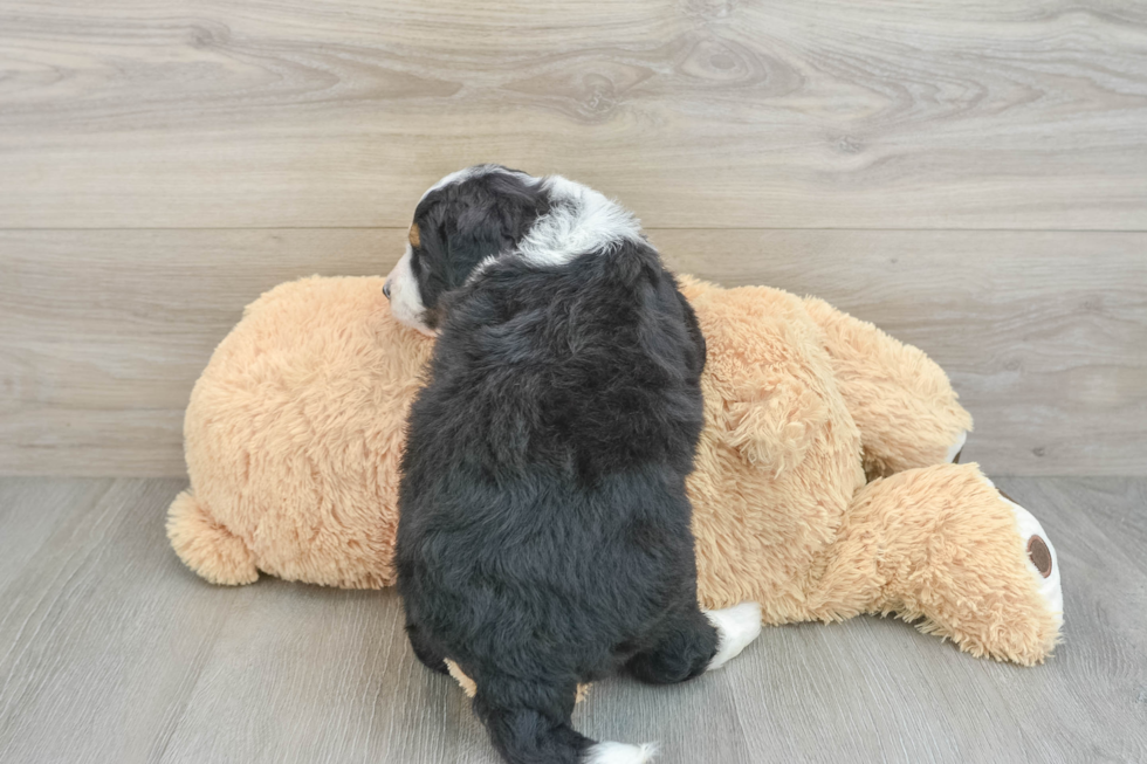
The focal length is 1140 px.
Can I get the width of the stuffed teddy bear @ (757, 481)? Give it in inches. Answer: 10.1 in.
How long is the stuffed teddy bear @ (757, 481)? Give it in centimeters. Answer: 68.0 cm.
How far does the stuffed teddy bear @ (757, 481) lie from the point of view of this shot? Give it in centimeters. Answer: 87.4 cm.
